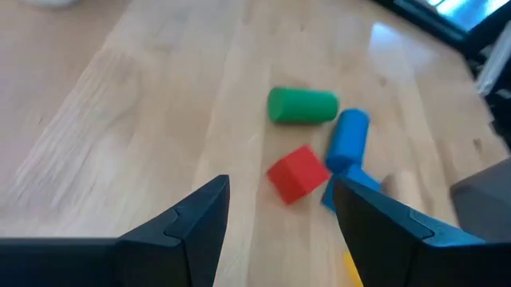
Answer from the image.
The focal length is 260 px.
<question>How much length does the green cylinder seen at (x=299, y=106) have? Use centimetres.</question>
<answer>6.5 cm.</answer>
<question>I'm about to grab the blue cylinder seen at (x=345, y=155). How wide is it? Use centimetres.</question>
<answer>2.8 cm.</answer>
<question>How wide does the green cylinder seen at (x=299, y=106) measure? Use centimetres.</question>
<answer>2.9 cm.</answer>
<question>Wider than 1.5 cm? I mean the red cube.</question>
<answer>Yes.</answer>
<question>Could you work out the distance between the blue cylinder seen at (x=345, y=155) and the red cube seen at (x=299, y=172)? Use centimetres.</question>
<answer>5.4 cm.</answer>
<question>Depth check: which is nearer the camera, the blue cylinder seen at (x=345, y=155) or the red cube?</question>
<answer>The red cube.</answer>
